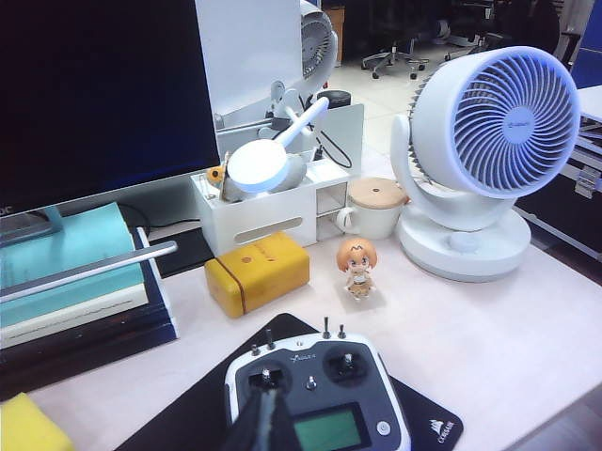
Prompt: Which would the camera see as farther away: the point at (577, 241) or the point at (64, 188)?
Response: point at (577, 241)

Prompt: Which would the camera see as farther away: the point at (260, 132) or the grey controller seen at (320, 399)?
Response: point at (260, 132)

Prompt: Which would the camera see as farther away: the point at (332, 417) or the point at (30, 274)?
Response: point at (30, 274)

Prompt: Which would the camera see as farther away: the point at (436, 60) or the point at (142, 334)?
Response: point at (436, 60)

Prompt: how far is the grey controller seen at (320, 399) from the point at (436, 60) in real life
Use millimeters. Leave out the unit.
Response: 4965

